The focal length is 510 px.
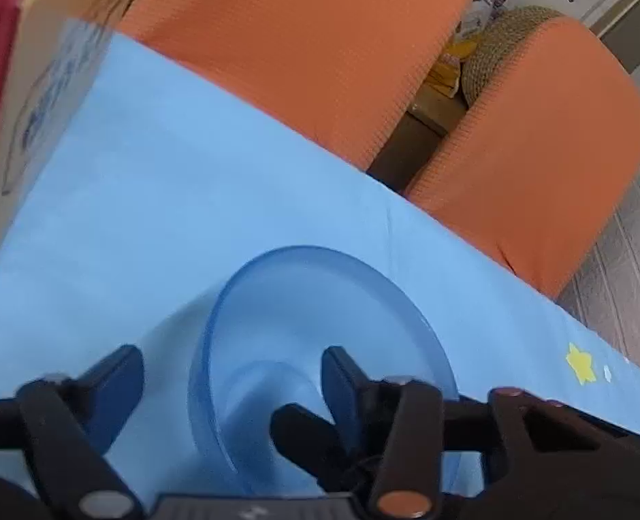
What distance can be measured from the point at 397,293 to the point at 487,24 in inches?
39.36

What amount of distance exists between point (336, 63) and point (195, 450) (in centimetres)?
56.8

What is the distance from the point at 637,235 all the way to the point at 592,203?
20.7cm

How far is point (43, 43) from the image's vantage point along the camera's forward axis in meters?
0.087

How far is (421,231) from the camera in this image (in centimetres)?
30.0

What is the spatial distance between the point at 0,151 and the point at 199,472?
0.114 m

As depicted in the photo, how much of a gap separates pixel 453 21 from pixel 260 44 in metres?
0.255

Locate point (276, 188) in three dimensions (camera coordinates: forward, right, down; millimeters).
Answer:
(243, -21, -35)

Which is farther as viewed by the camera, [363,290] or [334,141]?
[334,141]

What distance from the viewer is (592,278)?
3.179 feet

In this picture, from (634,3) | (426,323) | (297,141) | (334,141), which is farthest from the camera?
(634,3)

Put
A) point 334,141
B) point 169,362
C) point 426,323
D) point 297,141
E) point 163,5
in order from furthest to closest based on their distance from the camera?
point 334,141 → point 163,5 → point 297,141 → point 426,323 → point 169,362

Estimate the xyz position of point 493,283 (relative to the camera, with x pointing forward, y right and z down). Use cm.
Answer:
(32.0, 11.4, 1.6)

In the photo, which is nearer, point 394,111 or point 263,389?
point 263,389

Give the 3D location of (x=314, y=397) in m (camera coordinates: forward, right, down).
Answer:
(0.193, -0.002, 0.054)

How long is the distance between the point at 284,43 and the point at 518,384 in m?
0.513

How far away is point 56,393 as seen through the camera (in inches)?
3.45

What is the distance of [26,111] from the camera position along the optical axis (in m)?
0.101

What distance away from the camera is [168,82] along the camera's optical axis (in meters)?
0.238

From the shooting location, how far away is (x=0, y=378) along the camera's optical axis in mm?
127

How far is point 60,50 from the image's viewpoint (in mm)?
105

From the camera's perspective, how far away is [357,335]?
193 millimetres

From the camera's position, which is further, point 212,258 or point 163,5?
point 163,5
